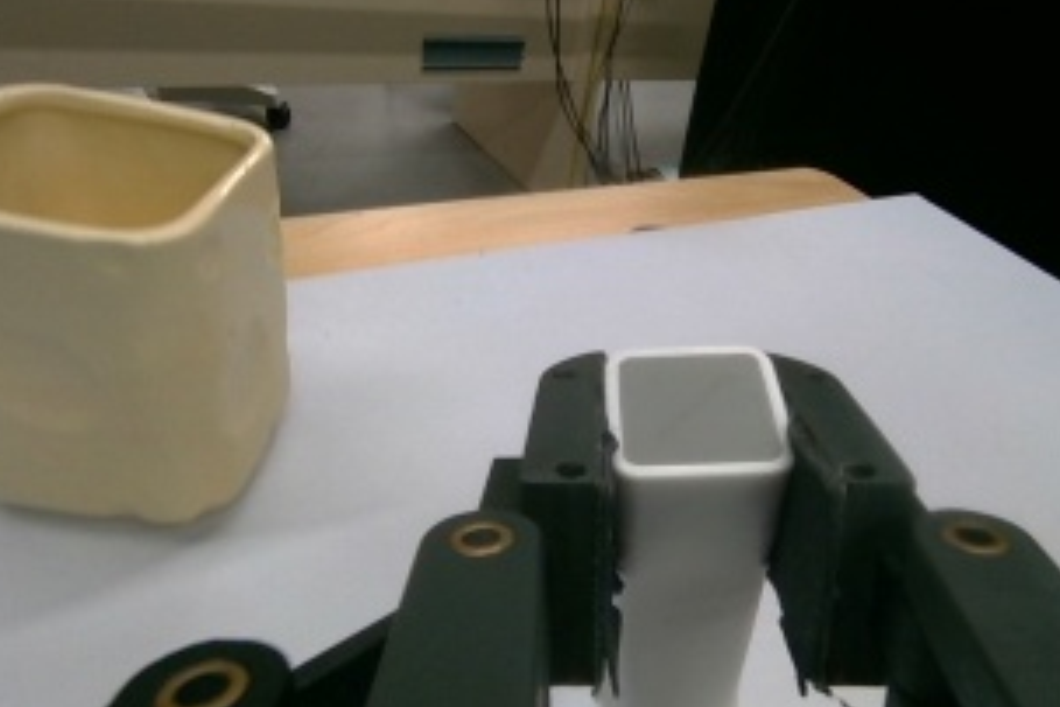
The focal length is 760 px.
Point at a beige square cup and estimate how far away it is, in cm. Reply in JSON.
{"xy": [71, 208], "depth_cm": 24.5}
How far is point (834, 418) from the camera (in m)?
0.089
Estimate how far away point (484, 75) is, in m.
1.501
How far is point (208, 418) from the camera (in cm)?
22.1
